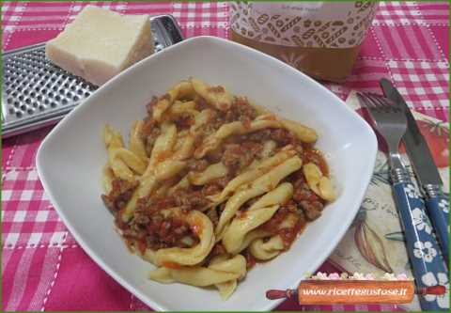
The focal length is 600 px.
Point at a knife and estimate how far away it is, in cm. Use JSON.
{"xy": [423, 170], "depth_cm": 46.1}
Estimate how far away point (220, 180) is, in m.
0.42
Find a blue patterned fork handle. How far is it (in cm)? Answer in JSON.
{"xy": [420, 242], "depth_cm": 41.2}
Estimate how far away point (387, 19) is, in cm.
62.6
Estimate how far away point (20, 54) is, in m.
0.55
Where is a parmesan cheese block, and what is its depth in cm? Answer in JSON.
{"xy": [101, 44], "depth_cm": 51.2}
